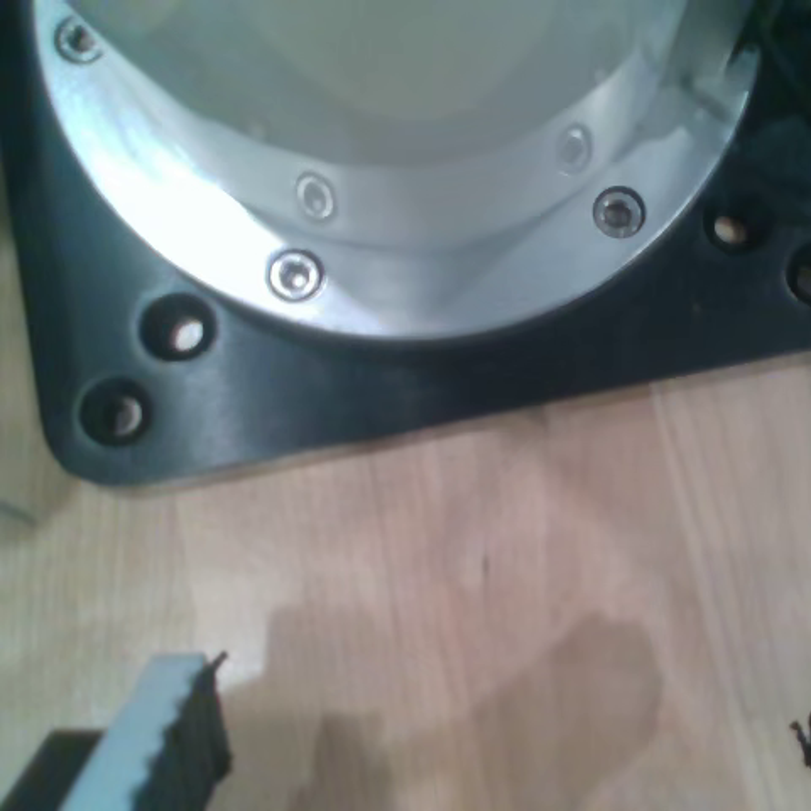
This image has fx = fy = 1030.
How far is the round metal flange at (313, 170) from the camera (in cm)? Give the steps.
Actual span: about 10.2 cm
Endpoints: (87, 170), (713, 170)
Span in pixels = 713 - 87 = 626 px
Distance = focal length * actual span / span in pixels = 1030 * 10.2 / 626 = 16.8 cm
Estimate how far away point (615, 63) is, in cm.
14.7
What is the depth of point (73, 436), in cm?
17.4
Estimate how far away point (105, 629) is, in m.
0.174
